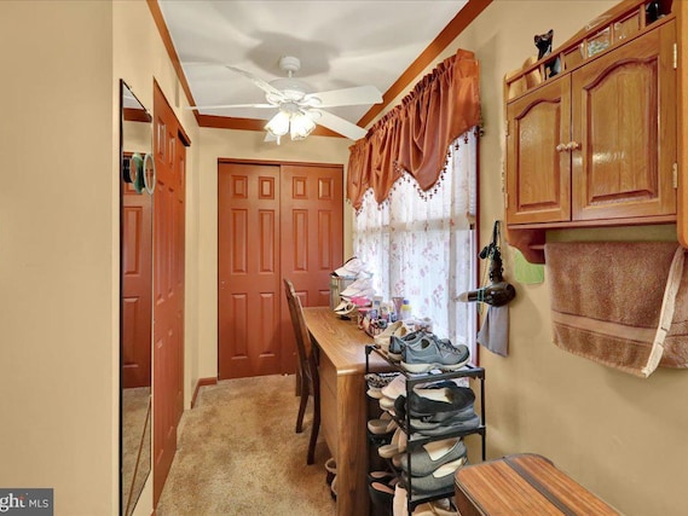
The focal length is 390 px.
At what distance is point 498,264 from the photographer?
1.64m

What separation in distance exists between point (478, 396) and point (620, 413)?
74 cm

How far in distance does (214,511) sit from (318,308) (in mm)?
1869

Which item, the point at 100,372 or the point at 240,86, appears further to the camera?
the point at 240,86

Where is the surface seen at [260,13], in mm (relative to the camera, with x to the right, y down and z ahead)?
(-432, -1272, 2053)

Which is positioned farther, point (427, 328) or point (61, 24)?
point (427, 328)

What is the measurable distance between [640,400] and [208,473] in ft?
7.44

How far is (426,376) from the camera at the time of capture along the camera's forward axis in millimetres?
1477

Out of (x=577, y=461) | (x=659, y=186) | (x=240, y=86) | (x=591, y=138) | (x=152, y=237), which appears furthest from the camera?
(x=240, y=86)

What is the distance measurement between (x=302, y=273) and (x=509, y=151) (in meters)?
2.99

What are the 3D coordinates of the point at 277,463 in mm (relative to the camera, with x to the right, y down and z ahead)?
(-414, 1288, 2468)

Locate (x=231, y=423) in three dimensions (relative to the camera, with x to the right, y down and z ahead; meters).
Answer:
(-0.86, 1.26, 3.02)

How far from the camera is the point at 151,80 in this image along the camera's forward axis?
6.40ft

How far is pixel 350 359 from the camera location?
2.01m

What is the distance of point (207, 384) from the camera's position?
383 centimetres

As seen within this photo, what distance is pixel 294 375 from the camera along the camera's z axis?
4.03m

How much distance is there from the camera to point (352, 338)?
247 cm

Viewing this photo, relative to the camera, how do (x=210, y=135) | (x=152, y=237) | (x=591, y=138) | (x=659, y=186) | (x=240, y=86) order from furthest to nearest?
(x=210, y=135) > (x=240, y=86) > (x=152, y=237) > (x=591, y=138) > (x=659, y=186)

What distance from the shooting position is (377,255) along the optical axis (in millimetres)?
3322

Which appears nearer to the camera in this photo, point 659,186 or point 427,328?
point 659,186

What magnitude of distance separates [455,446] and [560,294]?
76 centimetres

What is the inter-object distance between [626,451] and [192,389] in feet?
10.6

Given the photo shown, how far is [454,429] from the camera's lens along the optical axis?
1518 millimetres
